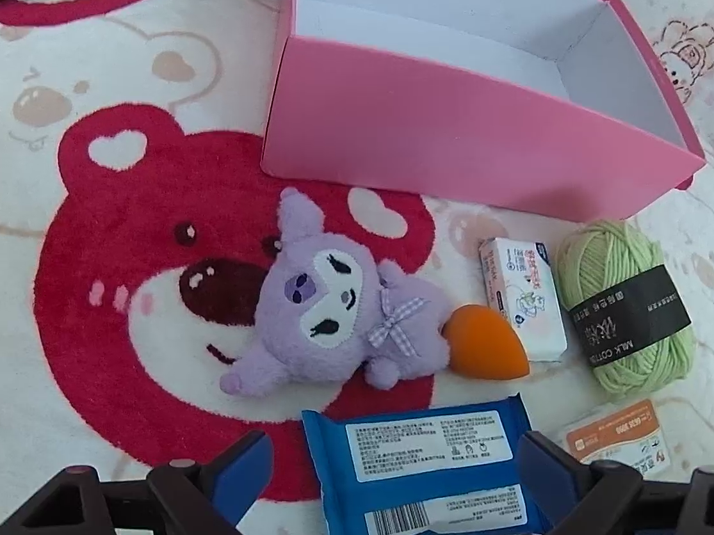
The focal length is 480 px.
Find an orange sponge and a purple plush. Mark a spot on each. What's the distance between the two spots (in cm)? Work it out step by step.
Orange sponge: pixel (481, 338), depth ≈ 25.7 cm
Purple plush: pixel (332, 311), depth ≈ 22.3 cm
Gap across the image ≈ 7.8 cm
Depth gap = 25.7 - 22.3 = 3.4 cm
Straight-line distance = √(gap across the image² + depth gap²) = √(7.8² + 3.4²) = 8.5 cm
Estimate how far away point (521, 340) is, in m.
0.28
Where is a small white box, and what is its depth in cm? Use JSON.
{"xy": [517, 268], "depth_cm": 29.6}
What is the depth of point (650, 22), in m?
0.35
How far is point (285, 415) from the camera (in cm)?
23.1
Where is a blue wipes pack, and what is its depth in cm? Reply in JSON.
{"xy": [435, 473], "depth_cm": 22.4}
